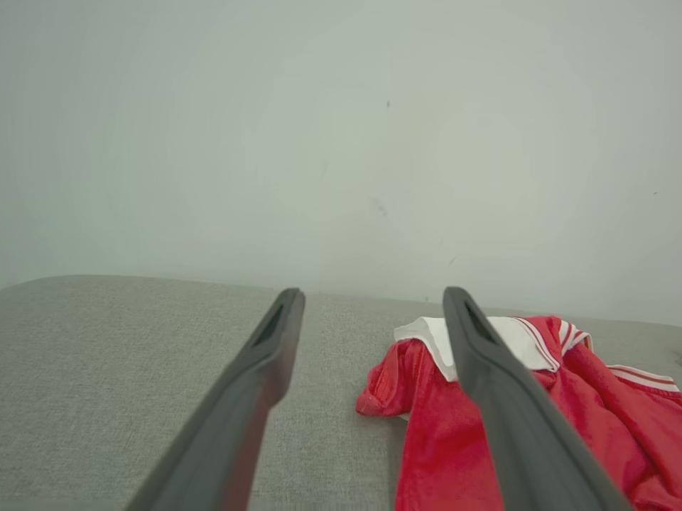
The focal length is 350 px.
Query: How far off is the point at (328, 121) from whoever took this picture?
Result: approximately 56.9 cm
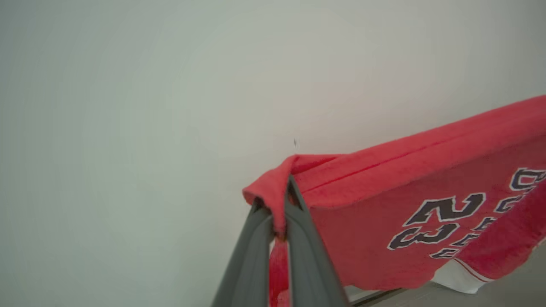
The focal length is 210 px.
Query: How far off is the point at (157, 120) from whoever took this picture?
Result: approximately 25.2 cm
